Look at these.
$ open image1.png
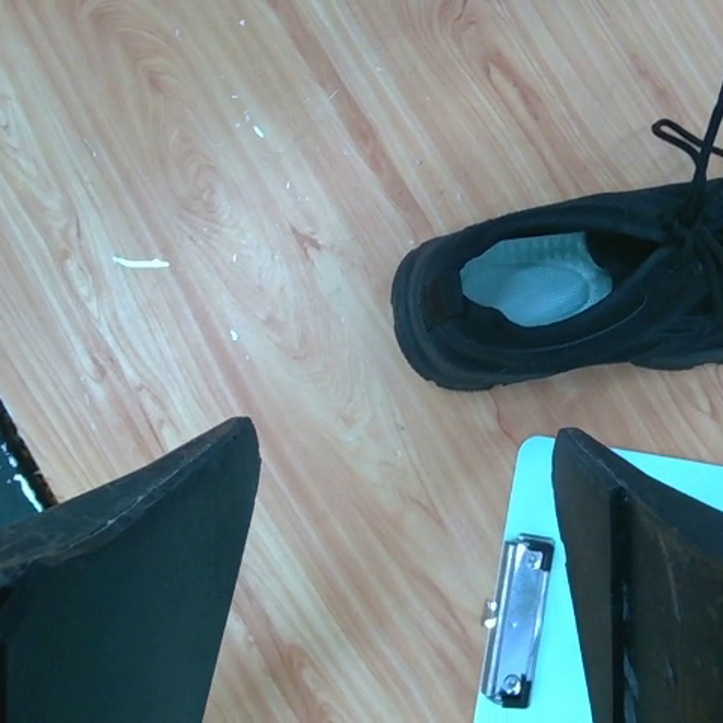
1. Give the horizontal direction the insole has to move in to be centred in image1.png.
left
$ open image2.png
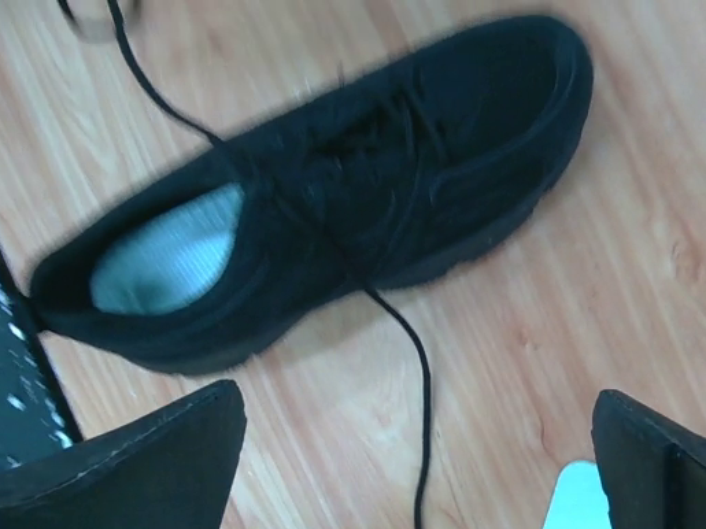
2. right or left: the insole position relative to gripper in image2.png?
left
